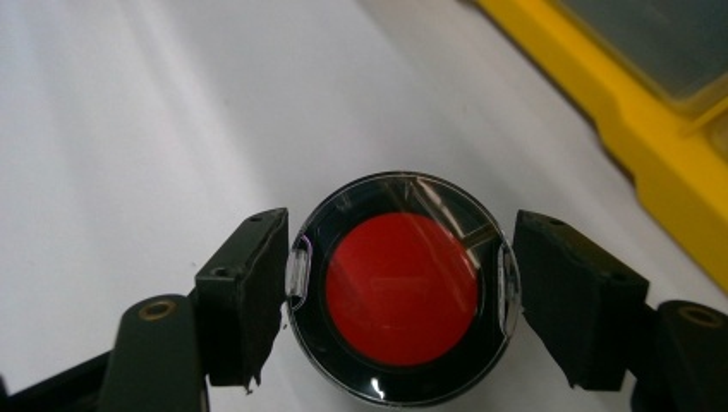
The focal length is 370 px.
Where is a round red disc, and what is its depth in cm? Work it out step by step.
Position in the image: (400, 287)
Edges: (366, 220), (435, 358)
Apparent size = sqrt((435 - 366)^2 + (358 - 220)^2) = 154 px
Physical size: about 3.4 cm
Depth = focal length * physical size / apparent size = 370 * 3.4 / 154 = 8.2 cm
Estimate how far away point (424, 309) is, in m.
0.082
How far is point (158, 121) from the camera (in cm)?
16.8
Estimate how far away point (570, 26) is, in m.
0.144
